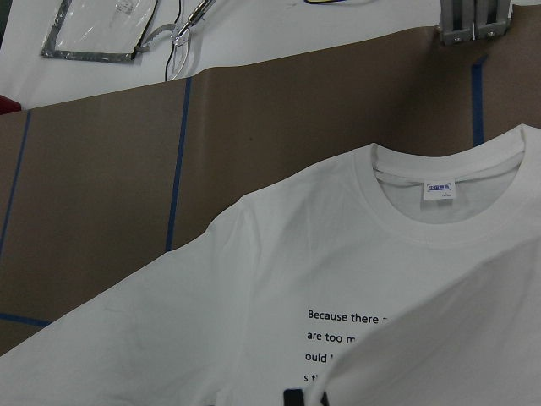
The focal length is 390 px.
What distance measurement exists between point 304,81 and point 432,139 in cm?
18.4

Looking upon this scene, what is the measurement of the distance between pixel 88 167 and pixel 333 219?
0.449 m

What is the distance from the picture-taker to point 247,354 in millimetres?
470

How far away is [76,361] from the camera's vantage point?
23.07 inches

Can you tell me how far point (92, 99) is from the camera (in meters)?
0.707

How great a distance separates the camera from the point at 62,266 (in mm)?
645

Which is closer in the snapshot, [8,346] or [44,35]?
[8,346]

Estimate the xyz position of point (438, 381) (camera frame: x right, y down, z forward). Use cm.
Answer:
(9.8, 10.5, 22.8)

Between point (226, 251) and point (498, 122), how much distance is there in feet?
1.138

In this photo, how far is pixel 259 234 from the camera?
498 mm

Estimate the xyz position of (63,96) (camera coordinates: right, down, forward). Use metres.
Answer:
(-0.489, -0.249, 0.920)

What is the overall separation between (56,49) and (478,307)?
3.575 ft

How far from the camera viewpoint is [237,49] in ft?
2.355

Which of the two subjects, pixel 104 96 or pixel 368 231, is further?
pixel 104 96

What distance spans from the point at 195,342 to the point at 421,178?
0.343m

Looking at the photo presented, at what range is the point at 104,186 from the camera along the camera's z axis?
2.114 feet

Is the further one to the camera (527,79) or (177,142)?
(177,142)

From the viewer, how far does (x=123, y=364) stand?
21.57 inches

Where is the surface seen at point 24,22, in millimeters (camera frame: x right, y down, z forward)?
(-685, -497, 1076)

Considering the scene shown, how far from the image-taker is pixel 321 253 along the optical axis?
458 mm

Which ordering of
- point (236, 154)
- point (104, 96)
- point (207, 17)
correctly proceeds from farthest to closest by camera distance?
point (207, 17) → point (104, 96) → point (236, 154)

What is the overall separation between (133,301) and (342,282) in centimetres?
31.0

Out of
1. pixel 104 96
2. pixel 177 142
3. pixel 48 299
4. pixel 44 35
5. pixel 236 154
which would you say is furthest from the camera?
pixel 44 35
